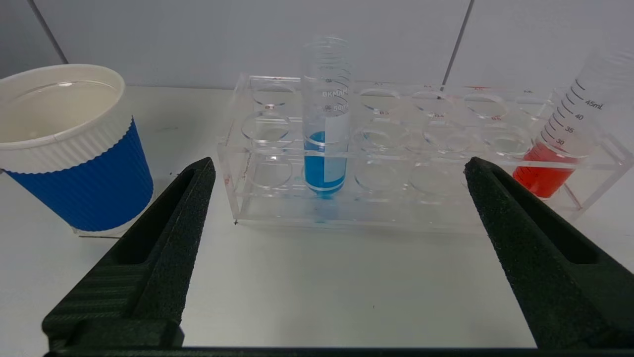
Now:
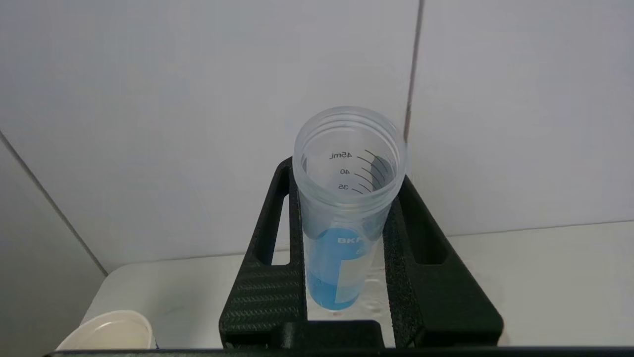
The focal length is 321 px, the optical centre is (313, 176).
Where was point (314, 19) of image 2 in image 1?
out of view
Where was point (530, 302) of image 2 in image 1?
[600, 175]
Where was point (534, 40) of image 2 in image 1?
out of view
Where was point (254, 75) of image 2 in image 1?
out of view
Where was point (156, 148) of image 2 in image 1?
out of view
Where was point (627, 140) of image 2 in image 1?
out of view
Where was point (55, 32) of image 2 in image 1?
out of view
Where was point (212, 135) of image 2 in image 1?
out of view
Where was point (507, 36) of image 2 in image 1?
out of view
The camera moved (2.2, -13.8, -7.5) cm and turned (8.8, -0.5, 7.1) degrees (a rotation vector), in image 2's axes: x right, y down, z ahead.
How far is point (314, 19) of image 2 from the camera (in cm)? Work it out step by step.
Same point in image 1: out of view, so can't triangulate
Estimated depth: about 26.2 cm
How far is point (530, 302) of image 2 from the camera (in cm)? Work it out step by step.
Same point in image 1: (600, 175)
Lens distortion: small
Corrected for the turn = (600, 175) rotated by (-8.8, 0.5, -7.1) degrees = (607, 188)
Shift in y = 188 - 302 = -114 px
Pixels from centre = 188 - 176 = 12 px
Depth = (focal length * move down - pixels from centre * move ahead) / shift = (321 * (-13.8) - 12 * (-7.5)) / (-114) = (-4429.8 - (-90)) / (-114) = -4339.8 / (-114) = 38.1 cm
